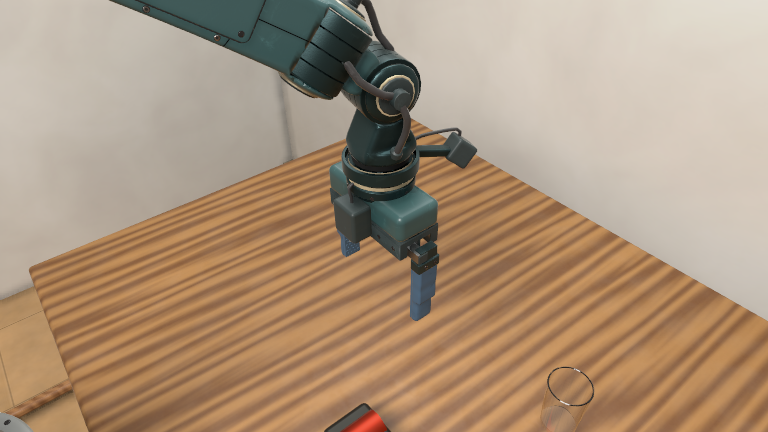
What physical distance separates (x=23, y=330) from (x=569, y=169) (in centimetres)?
178.7

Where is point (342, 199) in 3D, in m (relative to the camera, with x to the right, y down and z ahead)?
(-0.038, -0.015, 0.481)

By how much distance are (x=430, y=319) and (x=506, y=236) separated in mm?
253

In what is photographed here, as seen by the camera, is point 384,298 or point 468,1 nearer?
point 384,298

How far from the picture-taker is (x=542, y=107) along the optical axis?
45.08 inches

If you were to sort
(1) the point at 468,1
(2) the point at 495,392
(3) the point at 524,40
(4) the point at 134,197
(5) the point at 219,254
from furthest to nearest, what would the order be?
(4) the point at 134,197, (1) the point at 468,1, (3) the point at 524,40, (5) the point at 219,254, (2) the point at 495,392

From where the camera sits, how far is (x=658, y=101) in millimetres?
936

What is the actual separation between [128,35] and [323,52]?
5.349 ft

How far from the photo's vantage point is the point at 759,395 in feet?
2.397

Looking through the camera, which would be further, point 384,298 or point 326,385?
point 384,298

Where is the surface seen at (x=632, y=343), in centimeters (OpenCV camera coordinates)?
(37.8, 19.4, 80.2)

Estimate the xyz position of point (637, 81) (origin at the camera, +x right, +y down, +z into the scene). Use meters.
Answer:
(0.457, -0.243, 0.951)

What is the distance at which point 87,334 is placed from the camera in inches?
32.90

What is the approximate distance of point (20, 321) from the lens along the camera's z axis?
1.791 meters

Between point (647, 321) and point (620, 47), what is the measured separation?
0.485 metres

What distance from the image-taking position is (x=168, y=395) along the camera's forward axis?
2.455 feet

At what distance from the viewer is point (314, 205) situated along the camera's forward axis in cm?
108.4

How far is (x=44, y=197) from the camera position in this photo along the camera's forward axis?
70.53 inches

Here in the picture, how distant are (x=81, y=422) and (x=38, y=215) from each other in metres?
0.740

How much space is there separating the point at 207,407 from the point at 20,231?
1471 millimetres

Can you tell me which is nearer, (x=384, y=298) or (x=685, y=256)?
(x=384, y=298)

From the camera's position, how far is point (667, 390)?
739 mm

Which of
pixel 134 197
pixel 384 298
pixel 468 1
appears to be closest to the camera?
pixel 384 298
